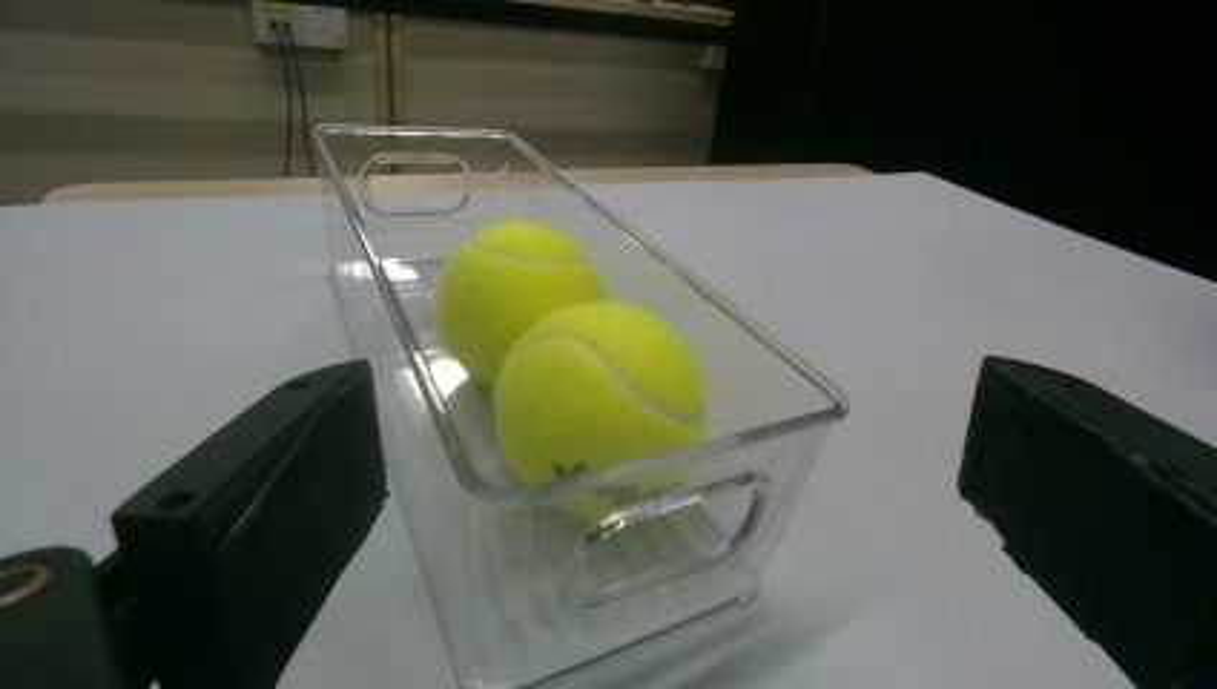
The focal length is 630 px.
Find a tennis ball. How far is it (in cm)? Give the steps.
Pixel: (518, 271)
Edge pixels: (442, 340), (570, 239)
Span in pixels = sqrt((570 - 442)^2 + (340 - 239)^2) = 163 px
Real span: about 6.1 cm
Distance from the camera = focal length * real span / span in pixels = 630 * 6.1 / 163 = 23.6 cm
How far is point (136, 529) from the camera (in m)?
0.055
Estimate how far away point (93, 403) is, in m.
0.223
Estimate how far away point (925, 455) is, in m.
0.267
